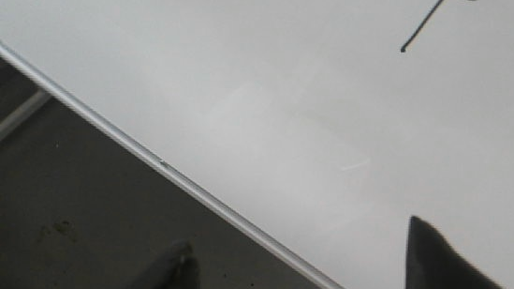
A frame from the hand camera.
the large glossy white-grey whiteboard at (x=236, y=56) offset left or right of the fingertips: 5.9 centimetres left
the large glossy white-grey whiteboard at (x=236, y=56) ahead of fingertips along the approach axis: 31.0 centimetres
